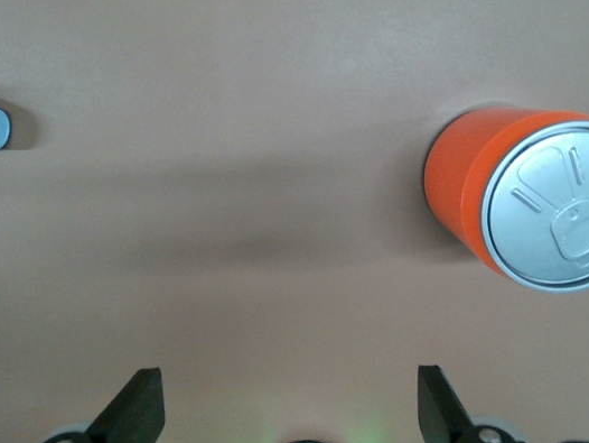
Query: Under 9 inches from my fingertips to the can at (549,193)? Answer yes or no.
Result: no
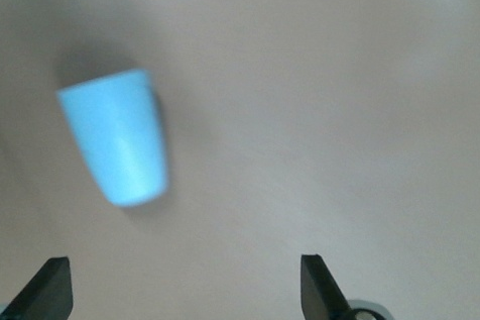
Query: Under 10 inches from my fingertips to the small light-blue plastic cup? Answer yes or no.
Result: yes
